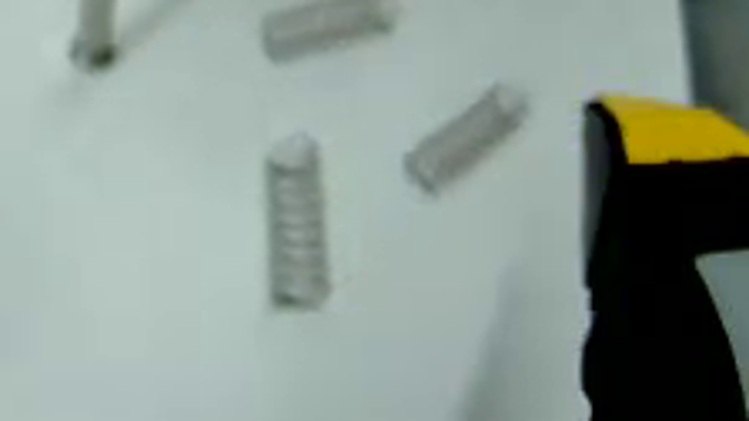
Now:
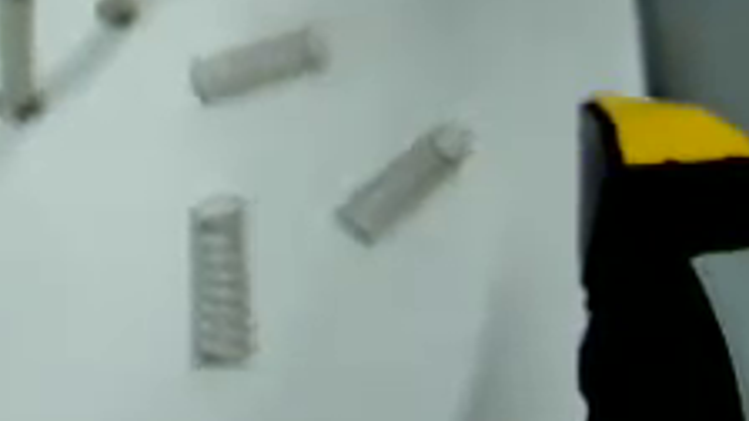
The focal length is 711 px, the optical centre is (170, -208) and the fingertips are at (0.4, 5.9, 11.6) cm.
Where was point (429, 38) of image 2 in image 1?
[488, 4]
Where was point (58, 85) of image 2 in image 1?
[133, 36]
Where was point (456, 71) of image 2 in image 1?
[515, 36]
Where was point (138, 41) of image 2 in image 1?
out of view
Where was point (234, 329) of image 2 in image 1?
[312, 270]
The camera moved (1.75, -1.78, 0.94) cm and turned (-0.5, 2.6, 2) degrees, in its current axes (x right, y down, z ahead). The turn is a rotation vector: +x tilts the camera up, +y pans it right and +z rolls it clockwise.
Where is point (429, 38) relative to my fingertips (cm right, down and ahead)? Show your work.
Match in image 1: (488, 4)
Lens distortion: large, but it has little effect on this depth
With the camera's turn undone = (488, 4) rotated by (0.5, -2.6, -2) degrees = (456, -17)
Parallax in y = -17 − 38 = -55 px
Pixels from centre = -17 − (-208) = 191 px
Depth = (focal length × move down − pixels from centre × move ahead) / parallax = (711 × (-1.78) − 191 × 0.94) / (-55) = (-1265.58 − 179.54) / (-55) = -1445.12 / (-55) = 26.3 cm
Right of the camera ≈ 10.6 cm
Down from the camera ≈ 10.0 cm
From the fingertips = (right, down, depth) − fingertips = (10.6, 10.0, 26.3) − (0.4, 5.9, 11.6) = (10.2, 4.1, 14.7) cm
If I closed now, would that point be between the fingertips? no
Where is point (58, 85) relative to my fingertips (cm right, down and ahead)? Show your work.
Match in image 1: (133, 36)
Lens distortion: too large to triangulate
Depth ≈ 23.2 cm
Right of the camera ≈ -3.9 cm
Down from the camera ≈ 10.3 cm
From the fingertips = (right, down, depth) − fingertips = (-3.9, 10.3, 23.2) − (0.4, 5.9, 11.6) = (-4.3, 4.4, 11.6) cm
If I closed now, would that point be between the fingertips? no
